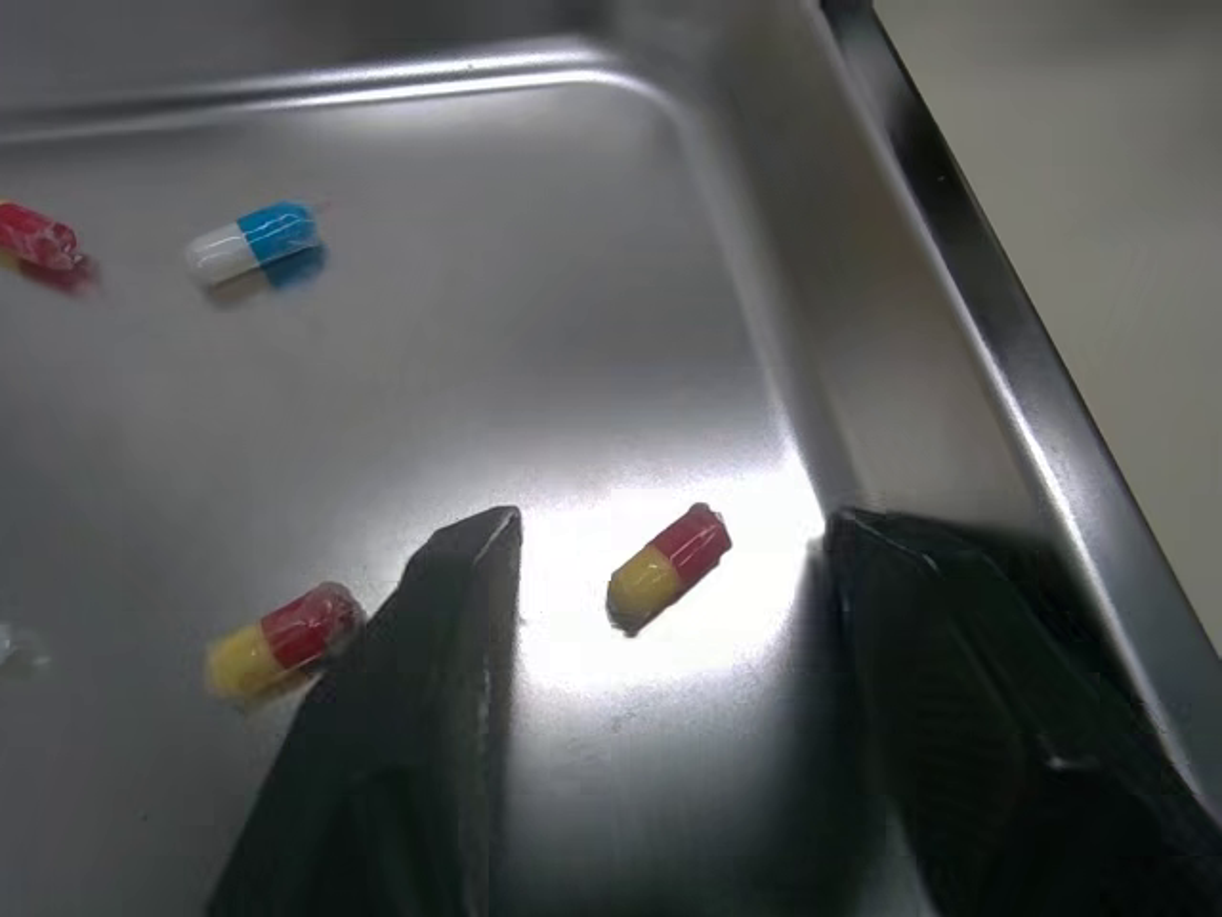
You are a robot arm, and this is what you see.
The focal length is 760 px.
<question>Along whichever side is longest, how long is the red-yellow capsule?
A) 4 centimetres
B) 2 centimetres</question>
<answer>B</answer>
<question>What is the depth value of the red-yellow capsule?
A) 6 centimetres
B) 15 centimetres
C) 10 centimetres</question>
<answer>C</answer>
